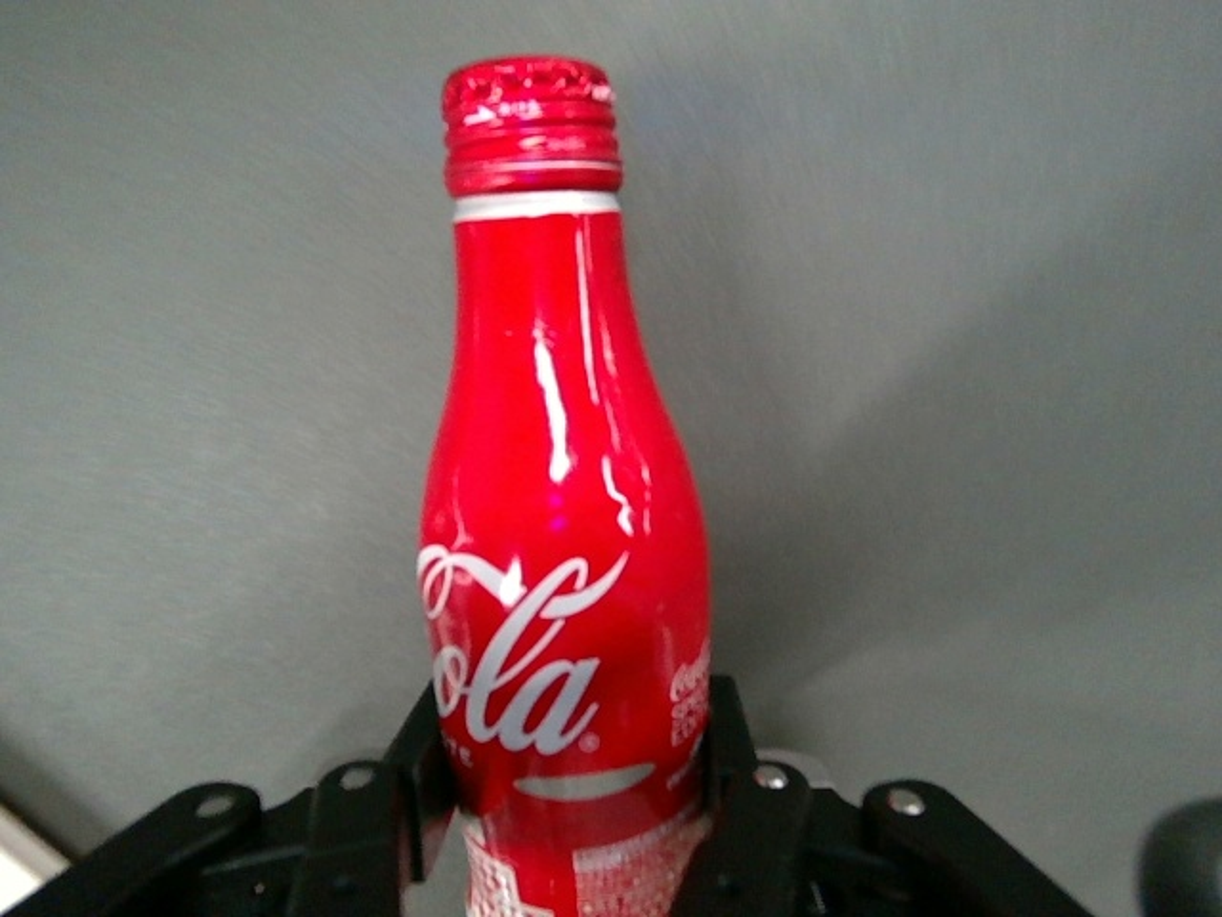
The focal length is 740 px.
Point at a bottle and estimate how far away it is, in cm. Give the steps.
Position in the image: (562, 564)
Edges: (426, 490), (691, 484)
Span in pixels = √((691 − 426)² + (490 − 484)²) = 265 px
Physical span ≈ 4.1 cm
Depth = focal length × physical span / span in pixels = 740 × 4.1 / 265 = 11.4 cm
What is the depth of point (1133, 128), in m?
0.145
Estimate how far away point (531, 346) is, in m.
0.104
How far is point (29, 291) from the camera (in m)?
0.159
